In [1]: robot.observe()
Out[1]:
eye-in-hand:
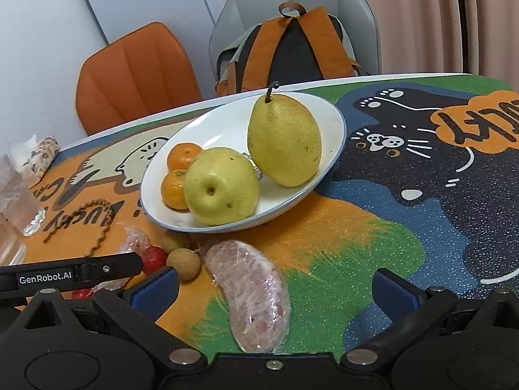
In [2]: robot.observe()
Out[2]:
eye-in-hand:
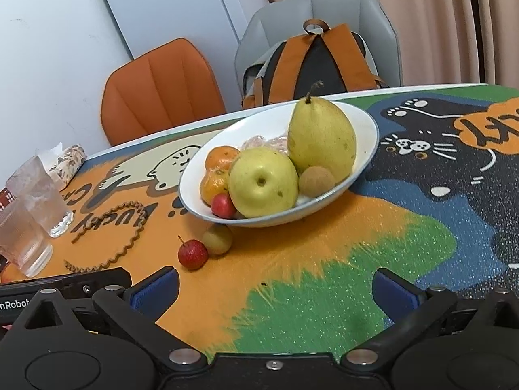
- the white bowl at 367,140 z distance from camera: 268 mm.
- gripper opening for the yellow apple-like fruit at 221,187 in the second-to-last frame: 57 mm.
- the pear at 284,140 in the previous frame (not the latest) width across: 66 mm.
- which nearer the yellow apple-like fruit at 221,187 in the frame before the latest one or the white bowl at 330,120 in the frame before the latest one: The yellow apple-like fruit.
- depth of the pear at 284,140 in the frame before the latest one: 218 mm.
